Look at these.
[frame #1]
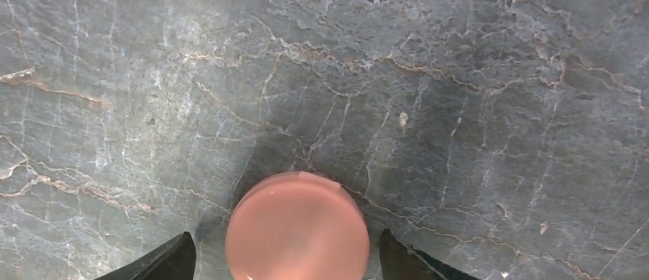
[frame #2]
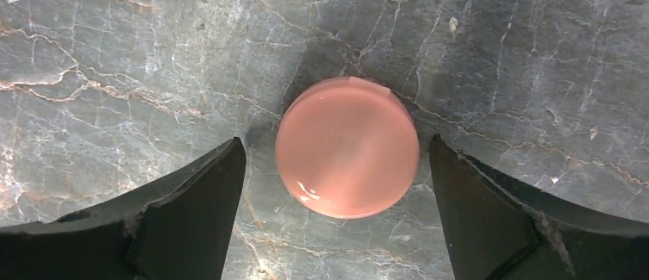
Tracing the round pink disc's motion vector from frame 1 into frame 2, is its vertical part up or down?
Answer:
up
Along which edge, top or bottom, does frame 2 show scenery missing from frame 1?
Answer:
bottom
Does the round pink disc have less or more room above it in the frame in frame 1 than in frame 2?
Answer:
more
